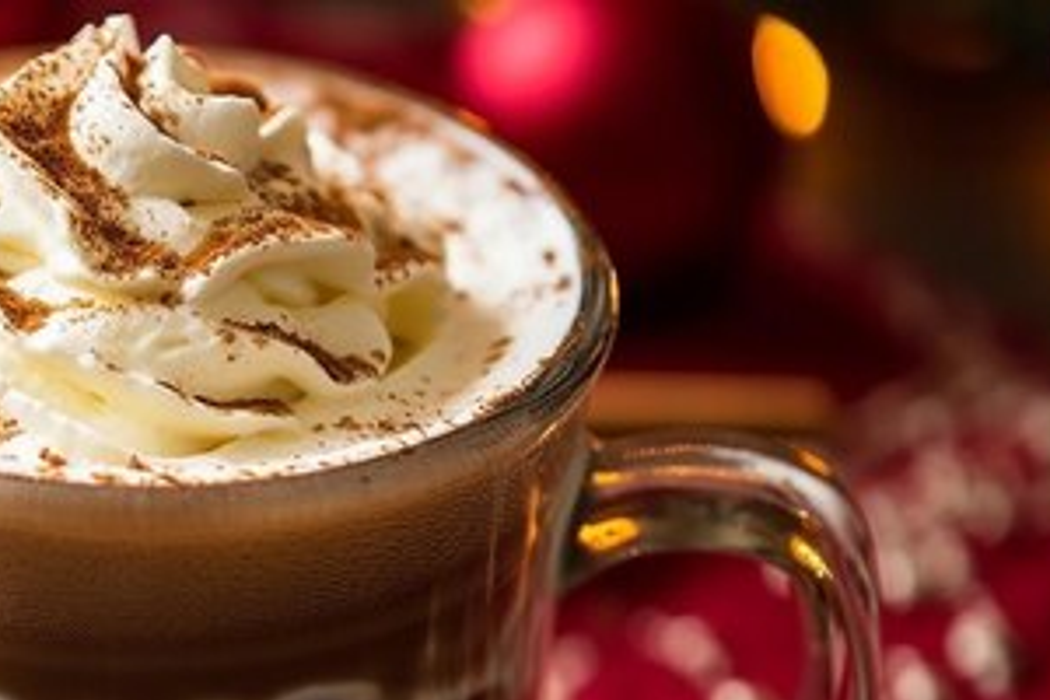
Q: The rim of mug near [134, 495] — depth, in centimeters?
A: around 33.7 cm
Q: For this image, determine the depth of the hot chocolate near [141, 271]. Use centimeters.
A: around 35.3 cm
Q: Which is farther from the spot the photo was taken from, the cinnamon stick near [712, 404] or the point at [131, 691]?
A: the cinnamon stick near [712, 404]
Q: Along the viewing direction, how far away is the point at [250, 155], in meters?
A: around 0.366 m
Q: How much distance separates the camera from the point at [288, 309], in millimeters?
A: around 355 mm
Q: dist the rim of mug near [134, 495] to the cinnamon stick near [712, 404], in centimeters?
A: around 16.9 cm
